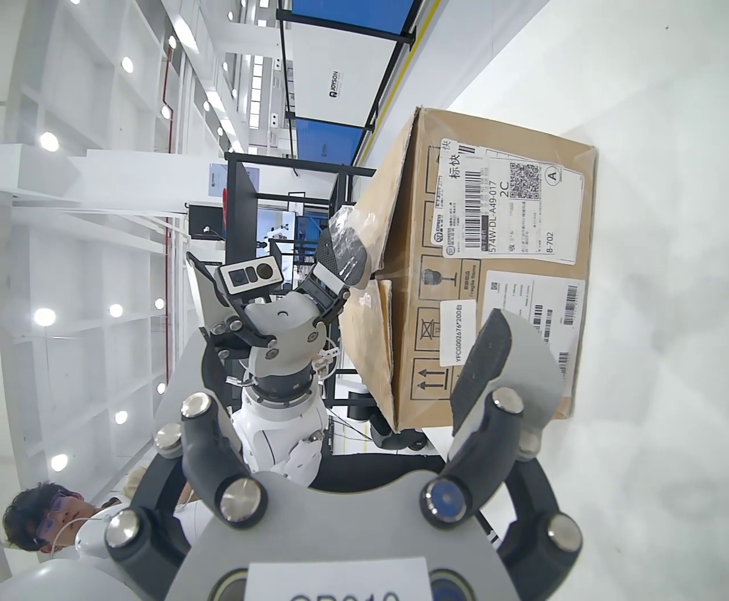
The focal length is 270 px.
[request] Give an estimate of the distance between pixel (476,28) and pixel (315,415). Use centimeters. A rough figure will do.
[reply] roughly 203 cm
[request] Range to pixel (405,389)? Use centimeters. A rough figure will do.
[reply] roughly 21 cm
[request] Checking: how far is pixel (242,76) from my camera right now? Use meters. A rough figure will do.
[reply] roughly 4.77 m
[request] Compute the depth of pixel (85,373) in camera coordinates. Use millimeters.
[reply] roughly 3835 mm
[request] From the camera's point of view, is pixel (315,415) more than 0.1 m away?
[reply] yes
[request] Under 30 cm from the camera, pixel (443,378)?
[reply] yes
